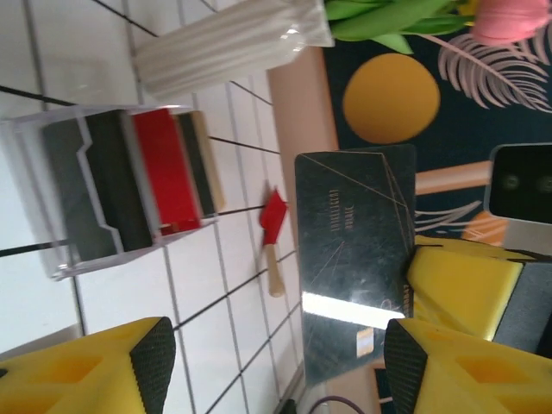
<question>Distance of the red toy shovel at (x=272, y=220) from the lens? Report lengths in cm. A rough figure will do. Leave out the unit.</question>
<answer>58</answer>
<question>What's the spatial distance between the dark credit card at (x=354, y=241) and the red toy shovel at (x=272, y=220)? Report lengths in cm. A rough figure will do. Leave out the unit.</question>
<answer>46</answer>
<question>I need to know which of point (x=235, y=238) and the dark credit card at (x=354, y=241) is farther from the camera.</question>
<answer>point (x=235, y=238)</answer>
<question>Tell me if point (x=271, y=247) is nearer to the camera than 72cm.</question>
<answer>Yes.</answer>
